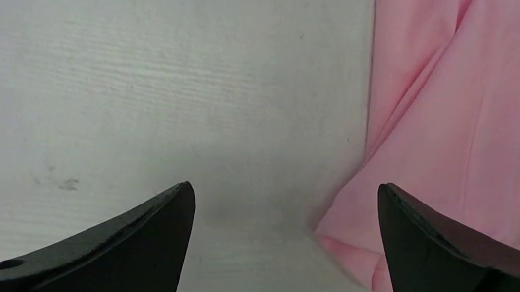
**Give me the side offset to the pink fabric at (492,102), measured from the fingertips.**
Lining my fingers up with the pink fabric at (492,102) takes a sideways move of 14 centimetres to the right.

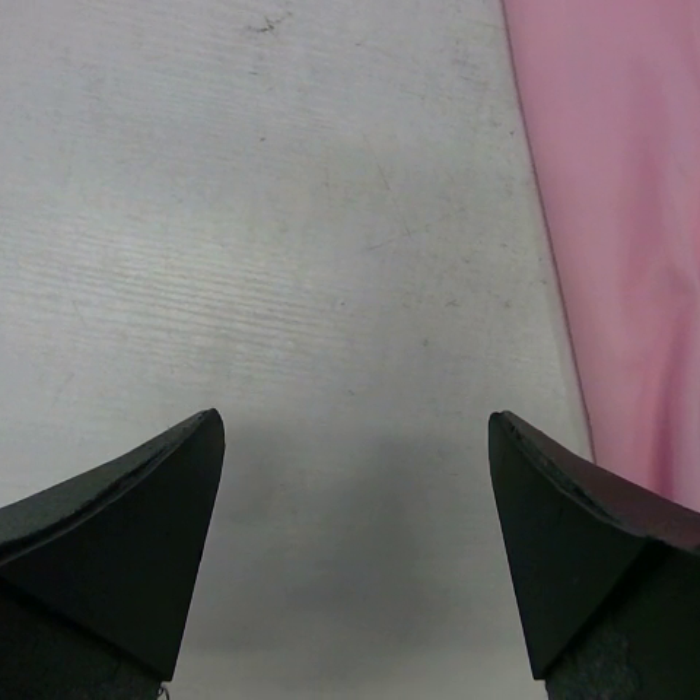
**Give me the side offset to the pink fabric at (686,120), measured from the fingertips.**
Lining my fingers up with the pink fabric at (686,120) takes a sideways move of 15 centimetres to the right.

